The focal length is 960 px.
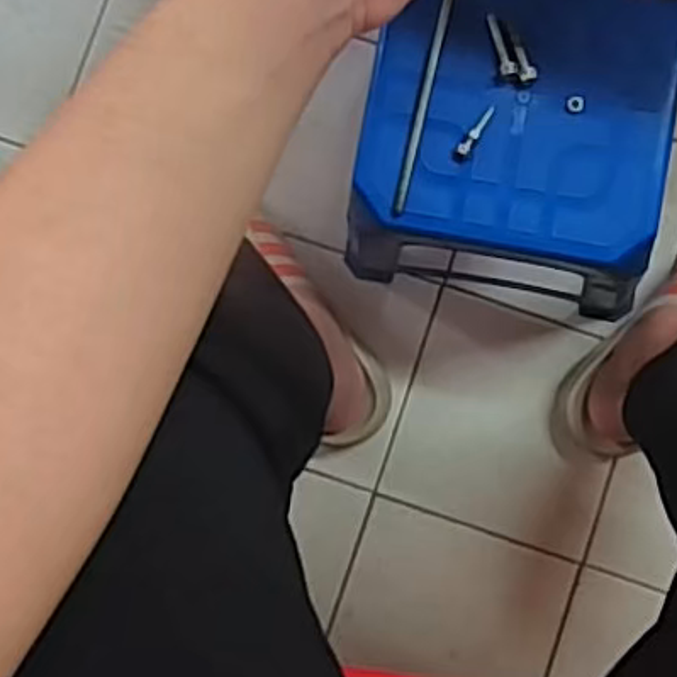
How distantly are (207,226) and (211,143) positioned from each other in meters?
0.03

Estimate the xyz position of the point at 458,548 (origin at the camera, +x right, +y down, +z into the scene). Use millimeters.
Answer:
(115, 191, 913)

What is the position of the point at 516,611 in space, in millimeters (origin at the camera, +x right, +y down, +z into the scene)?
(166, 246, 901)

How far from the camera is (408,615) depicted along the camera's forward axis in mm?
918

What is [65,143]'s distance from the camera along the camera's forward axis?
29.5 centimetres

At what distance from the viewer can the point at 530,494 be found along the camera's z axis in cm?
90.2

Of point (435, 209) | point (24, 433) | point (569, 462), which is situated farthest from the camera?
point (569, 462)

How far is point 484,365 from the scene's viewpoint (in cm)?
90.3

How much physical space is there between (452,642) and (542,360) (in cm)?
26.9

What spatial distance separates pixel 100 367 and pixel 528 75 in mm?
441

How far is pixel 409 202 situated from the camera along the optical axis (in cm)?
65.4

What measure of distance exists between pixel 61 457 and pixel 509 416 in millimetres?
653

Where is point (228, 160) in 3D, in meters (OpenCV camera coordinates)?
(-0.035, -0.058, 0.308)

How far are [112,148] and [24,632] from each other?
14.7 cm

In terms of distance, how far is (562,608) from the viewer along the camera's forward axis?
2.945 feet

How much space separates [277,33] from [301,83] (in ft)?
0.08

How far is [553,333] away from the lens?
2.916 feet

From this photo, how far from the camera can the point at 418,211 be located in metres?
0.65

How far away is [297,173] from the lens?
90.4 centimetres

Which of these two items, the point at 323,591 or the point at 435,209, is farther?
the point at 323,591

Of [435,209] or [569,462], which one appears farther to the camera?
[569,462]

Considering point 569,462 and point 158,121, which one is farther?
point 569,462

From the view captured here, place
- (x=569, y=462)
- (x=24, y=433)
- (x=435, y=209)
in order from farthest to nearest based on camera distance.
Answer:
1. (x=569, y=462)
2. (x=435, y=209)
3. (x=24, y=433)
